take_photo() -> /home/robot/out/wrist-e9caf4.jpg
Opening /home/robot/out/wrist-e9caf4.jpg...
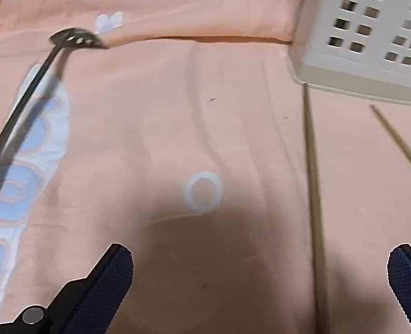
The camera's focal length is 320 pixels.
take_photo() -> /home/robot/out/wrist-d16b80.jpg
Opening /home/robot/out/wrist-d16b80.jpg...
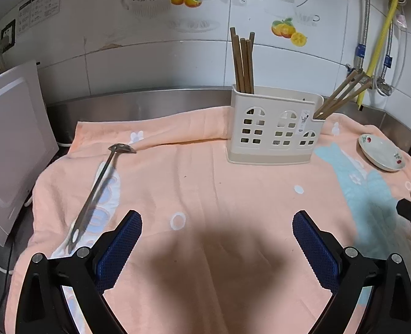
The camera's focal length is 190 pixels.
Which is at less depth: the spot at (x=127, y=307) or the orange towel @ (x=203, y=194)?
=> The spot at (x=127, y=307)
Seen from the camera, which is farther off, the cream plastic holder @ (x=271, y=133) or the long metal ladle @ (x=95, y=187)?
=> The cream plastic holder
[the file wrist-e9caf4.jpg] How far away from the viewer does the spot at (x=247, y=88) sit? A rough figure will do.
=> 28 centimetres
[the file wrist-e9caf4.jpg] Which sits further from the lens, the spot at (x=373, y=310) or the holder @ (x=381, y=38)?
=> The holder @ (x=381, y=38)
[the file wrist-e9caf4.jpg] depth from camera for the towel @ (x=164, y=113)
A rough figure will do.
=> 24 centimetres
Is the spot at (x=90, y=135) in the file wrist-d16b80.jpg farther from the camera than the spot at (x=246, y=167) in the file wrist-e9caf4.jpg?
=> Yep
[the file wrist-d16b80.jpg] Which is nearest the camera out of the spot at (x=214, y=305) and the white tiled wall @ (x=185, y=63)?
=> The spot at (x=214, y=305)
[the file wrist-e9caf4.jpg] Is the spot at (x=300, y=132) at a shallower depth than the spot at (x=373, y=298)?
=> Nope
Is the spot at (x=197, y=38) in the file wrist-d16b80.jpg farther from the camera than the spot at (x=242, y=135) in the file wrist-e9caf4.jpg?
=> Yep
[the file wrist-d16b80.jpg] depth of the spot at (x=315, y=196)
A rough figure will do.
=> 30 centimetres
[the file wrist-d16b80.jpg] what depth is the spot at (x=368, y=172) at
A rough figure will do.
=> 35 centimetres
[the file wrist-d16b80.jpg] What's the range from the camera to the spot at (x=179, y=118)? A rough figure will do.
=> 40 centimetres
